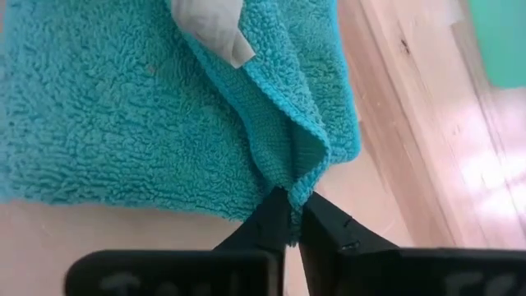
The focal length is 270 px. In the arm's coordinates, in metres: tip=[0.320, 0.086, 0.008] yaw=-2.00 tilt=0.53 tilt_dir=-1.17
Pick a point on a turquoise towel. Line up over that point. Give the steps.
Turquoise towel: at (143, 127)
Spot straight below the gripper: (274, 190)
Offset right in the picture ≈ -0.055 m
Offset up in the picture ≈ 0.027 m
Picture right, in the arm's axes = (cos(yaw), sin(yaw)) = (cos(-2.00), sin(-2.00)) = (-0.416, -0.909)
Picture up, in the arm's axes = (-sin(yaw), cos(yaw)) = (0.909, -0.416)
Move = offset right * picture right + offset up * picture up = -0.055 * (-0.416, -0.909) + 0.027 * (0.909, -0.416) = (0.047, 0.039) m
New position = tip + move = (0.320, 0.086) + (0.047, 0.039) = (0.367, 0.125) m
Distance to move = sqrt(0.047^2 + 0.039^2) = 0.061 m
Lined up before moving (within 0.02 m)? 0.061 >= 0.02, so no
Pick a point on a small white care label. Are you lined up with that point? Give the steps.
Small white care label: at (205, 17)
Spot straight below the gripper: (274, 190)
Offset right in the picture ≈ -0.034 m
Offset up in the picture ≈ 0.068 m
Picture right, in the arm's axes = (cos(yaw), sin(yaw)) = (cos(-2.00), sin(-2.00)) = (-0.416, -0.909)
Picture up, in the arm's axes = (-sin(yaw), cos(yaw)) = (0.909, -0.416)
Move = offset right * picture right + offset up * picture up = -0.034 * (-0.416, -0.909) + 0.068 * (0.909, -0.416) = (0.076, 0.003) m
New position = tip + move = (0.320, 0.086) + (0.076, 0.003) = (0.396, 0.089) m
Distance to move = sqrt(0.076^2 + 0.003^2) = 0.076 m
Lined up (within 0.02 m)? 0.076 >= 0.02, so no
